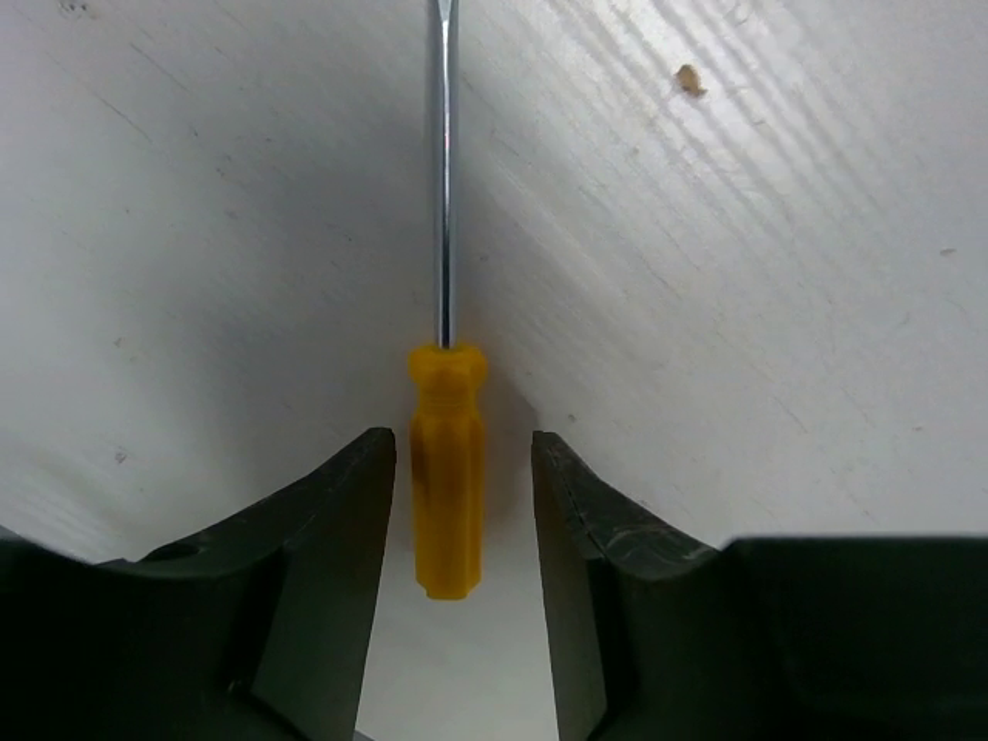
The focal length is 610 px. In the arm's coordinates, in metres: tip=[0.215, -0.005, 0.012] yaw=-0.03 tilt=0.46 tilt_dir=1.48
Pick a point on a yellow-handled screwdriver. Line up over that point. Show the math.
Yellow-handled screwdriver: pixel (448, 369)
Spot straight below the gripper: (460, 444)
Offset right in the picture ≈ -0.002 m
Offset up in the picture ≈ 0.023 m
Picture right, in the arm's axes = (cos(yaw), sin(yaw)) = (cos(-0.03), sin(-0.03)) = (1.000, -0.030)
Picture up, in the arm's axes = (-sin(yaw), cos(yaw)) = (0.030, 1.000)
Move = offset right · picture right + offset up · picture up = -0.002 · (1.000, -0.030) + 0.023 · (0.030, 1.000) = (-0.001, 0.023) m
Goal = tip + move = (0.215, -0.005) + (-0.001, 0.023) = (0.214, 0.018) m
Length of the move = √((-0.001)² + 0.023²) = 0.023 m
Lined up to begin with (within 0.02 m)? 0.023 ≥ 0.02, so no
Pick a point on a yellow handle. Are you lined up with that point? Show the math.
Yellow handle: pixel (448, 428)
Spot straight below the gripper: (460, 444)
Offset right in the picture ≈ -0.002 m
Offset up in the picture ≈ 0.009 m
Picture right, in the arm's axes = (cos(yaw), sin(yaw)) = (cos(-0.03), sin(-0.03)) = (1.000, -0.030)
Picture up, in the arm's axes = (-sin(yaw), cos(yaw)) = (0.030, 1.000)
Move = offset right · picture right + offset up · picture up = -0.002 · (1.000, -0.030) + 0.009 · (0.030, 1.000) = (-0.002, 0.009) m
Goal = tip + move = (0.215, -0.005) + (-0.002, 0.009) = (0.213, 0.004) m
Length of the move = √((-0.002)² + 0.009²) = 0.009 m
Lined up (within 0.02 m)? 0.009 < 0.02, so yes
